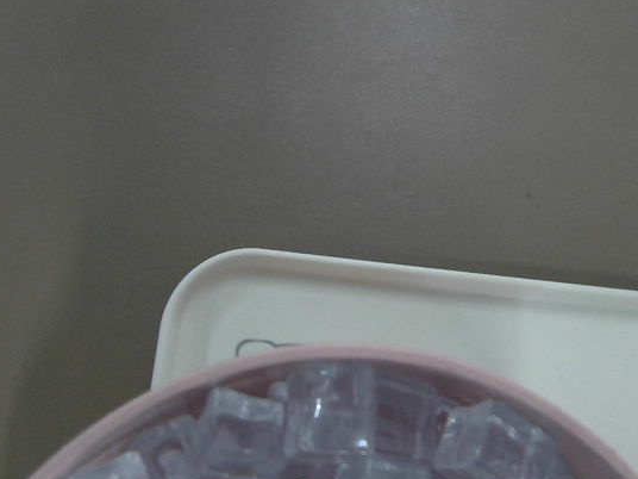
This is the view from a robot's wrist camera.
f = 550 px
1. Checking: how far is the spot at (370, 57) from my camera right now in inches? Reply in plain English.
The camera sees the spot at (370, 57) at a depth of 9.9 inches.
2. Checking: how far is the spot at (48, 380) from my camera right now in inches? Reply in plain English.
The camera sees the spot at (48, 380) at a depth of 8.9 inches.
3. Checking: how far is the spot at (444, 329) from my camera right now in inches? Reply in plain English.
The camera sees the spot at (444, 329) at a depth of 9.2 inches.
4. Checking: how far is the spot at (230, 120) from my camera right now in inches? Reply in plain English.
The camera sees the spot at (230, 120) at a depth of 9.6 inches.
